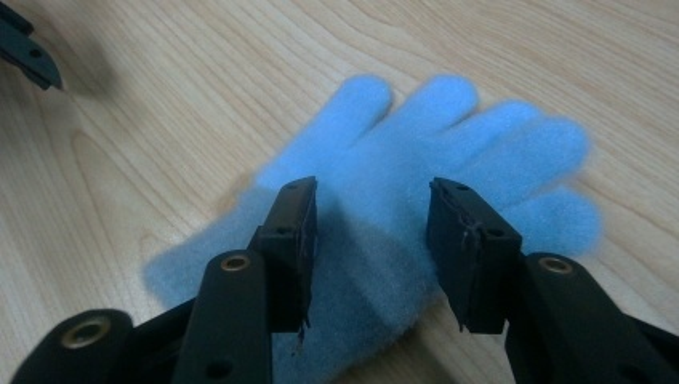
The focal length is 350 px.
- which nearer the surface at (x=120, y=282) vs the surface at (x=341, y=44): The surface at (x=120, y=282).
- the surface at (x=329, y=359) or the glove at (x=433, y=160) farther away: The glove at (x=433, y=160).
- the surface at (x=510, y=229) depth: 2.8 inches.
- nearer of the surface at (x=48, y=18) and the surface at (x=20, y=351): The surface at (x=20, y=351).
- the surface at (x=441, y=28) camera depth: 5.8 inches.
